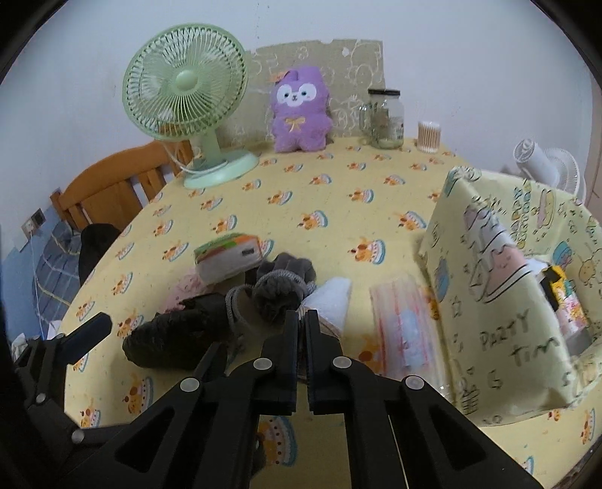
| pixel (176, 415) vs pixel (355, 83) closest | Pixel (176, 415) |
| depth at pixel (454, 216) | 12.2 cm |
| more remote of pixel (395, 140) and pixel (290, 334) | Pixel (395, 140) |
